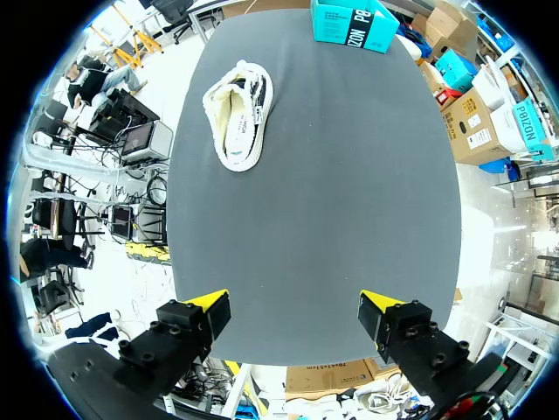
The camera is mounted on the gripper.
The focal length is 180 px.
Q: Which has more distance from the camera: the surface at (407, 330) or the surface at (236, 97)?
a. the surface at (407, 330)
b. the surface at (236, 97)
A: b
Q: What's the length of the vector from the surface at (236, 97) to the surface at (404, 136)?
a. 37.0 cm
b. 73.1 cm
c. 144.0 cm
d. 284.0 cm
A: a
Q: Find the depth of the surface at (300, 80).
a. 69.3 cm
b. 33.0 cm
A: b
Q: how far away is the surface at (439, 155) from the camera in this shot
a. 5.7 cm
b. 32.2 cm
c. 18.1 cm
d. 10.2 cm
A: b
Q: is the surface at (327, 338) further away than 20 cm from cam
a. Yes
b. No
A: a
Q: please estimate depth for the surface at (417, 115)
a. 63.0 cm
b. 32.5 cm
c. 16.7 cm
d. 122.3 cm
A: b
Q: what depth is the surface at (404, 136) at
a. 32.4 cm
b. 17.1 cm
A: a
